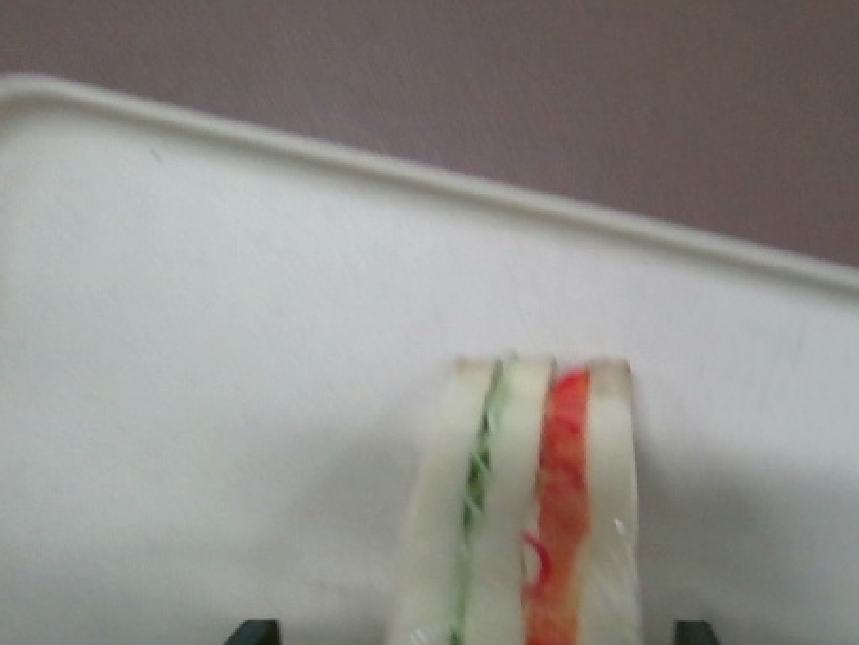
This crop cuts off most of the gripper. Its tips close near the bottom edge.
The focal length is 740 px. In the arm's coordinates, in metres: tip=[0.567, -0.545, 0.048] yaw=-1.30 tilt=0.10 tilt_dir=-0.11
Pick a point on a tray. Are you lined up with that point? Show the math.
Tray: pixel (173, 355)
Where the gripper would land: (483, 638)
Offset right in the picture: about -0.082 m
Offset up in the picture: about 0.063 m
Picture right, in the arm's axes = (cos(yaw), sin(yaw)) = (cos(-1.30), sin(-1.30)) = (0.267, -0.964)
Picture up, in the arm's axes = (-sin(yaw), cos(yaw)) = (0.964, 0.267)
Move = offset right * picture right + offset up * picture up = -0.082 * (0.267, -0.964) + 0.063 * (0.964, 0.267) = (0.039, 0.096) m
Goal = tip + move = (0.567, -0.545) + (0.039, 0.096) = (0.606, -0.449) m
Distance to move = sqrt(0.039^2 + 0.096^2) = 0.104 m
Lined up (within 0.02 m)? 0.104 >= 0.02, so no
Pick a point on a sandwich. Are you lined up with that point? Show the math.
Sandwich: pixel (516, 602)
Where the gripper would land: (483, 638)
Offset right in the picture: about 0.008 m
Offset up in the picture: about 0.013 m
Picture right, in the arm's axes = (cos(yaw), sin(yaw)) = (cos(-1.30), sin(-1.30)) = (0.267, -0.964)
Picture up, in the arm's axes = (-sin(yaw), cos(yaw)) = (0.964, 0.267)
Move = offset right * picture right + offset up * picture up = 0.008 * (0.267, -0.964) + 0.013 * (0.964, 0.267) = (0.015, -0.004) m
Goal = tip + move = (0.567, -0.545) + (0.015, -0.004) = (0.582, -0.549) m
Distance to move = sqrt(0.015^2 + (-0.004)^2) = 0.016 m
Lined up (within 0.02 m)? 0.016 < 0.02, so yes
